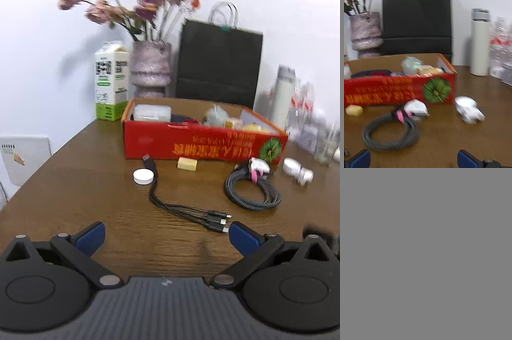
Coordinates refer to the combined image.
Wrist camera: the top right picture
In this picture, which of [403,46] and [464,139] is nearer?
[464,139]

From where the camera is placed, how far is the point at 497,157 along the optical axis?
197 mm

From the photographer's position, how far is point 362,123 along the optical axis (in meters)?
0.28

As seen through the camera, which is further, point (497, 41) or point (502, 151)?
point (497, 41)

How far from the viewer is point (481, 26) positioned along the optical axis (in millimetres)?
484

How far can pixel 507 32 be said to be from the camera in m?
0.58

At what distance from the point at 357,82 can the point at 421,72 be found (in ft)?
0.64

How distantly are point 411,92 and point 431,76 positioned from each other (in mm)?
52

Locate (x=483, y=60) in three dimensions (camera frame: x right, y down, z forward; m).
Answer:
(0.184, -0.082, 0.521)

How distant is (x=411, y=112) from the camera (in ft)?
0.92

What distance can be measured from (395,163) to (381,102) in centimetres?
16.6

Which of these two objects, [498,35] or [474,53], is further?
[498,35]

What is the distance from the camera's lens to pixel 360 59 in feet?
1.69

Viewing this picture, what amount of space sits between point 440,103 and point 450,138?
11.1 cm

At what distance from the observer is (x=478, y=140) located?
233 mm

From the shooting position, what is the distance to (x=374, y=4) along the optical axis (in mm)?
612

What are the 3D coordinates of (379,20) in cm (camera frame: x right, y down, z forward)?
(-18.3, -25.9, 58.9)

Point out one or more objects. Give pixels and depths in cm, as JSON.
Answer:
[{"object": "tabletop", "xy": [490, 141], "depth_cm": 23.0}]
